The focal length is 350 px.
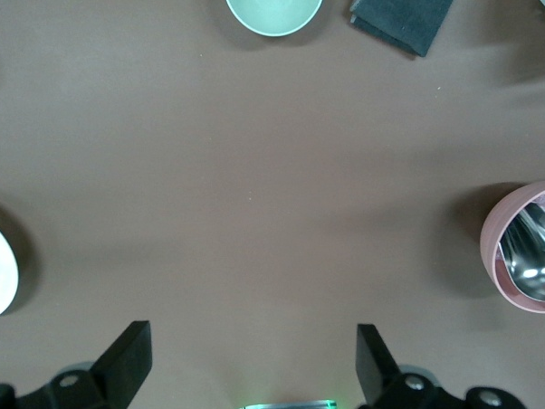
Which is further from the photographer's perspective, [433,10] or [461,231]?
[461,231]

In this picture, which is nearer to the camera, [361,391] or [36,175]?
[36,175]

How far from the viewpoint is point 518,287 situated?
1.659 ft

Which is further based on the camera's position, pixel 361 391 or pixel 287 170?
pixel 361 391

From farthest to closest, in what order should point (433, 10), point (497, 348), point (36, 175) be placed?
point (497, 348) → point (36, 175) → point (433, 10)

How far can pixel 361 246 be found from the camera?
56.8cm

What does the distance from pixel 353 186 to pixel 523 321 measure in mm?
414

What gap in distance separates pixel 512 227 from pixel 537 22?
0.945 ft

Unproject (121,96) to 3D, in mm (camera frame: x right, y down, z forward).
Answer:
(-211, -152, 494)

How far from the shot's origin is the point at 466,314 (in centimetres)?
61.0

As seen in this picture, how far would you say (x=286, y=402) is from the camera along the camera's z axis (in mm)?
667

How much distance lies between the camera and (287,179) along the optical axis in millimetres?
533

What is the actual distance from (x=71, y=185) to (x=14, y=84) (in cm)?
15.3

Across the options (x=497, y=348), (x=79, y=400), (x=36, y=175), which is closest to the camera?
(x=79, y=400)

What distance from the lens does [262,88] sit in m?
0.49

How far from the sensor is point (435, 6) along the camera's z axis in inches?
17.70

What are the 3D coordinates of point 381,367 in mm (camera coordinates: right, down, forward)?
(36, 54, 114)

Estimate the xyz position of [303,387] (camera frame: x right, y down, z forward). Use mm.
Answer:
(59, 346, 656)

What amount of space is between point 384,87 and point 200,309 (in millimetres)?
459

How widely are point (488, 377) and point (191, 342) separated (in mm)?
564

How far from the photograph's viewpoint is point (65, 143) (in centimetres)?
51.3

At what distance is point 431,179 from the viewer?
1.753 feet

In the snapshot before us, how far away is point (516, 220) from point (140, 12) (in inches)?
23.86
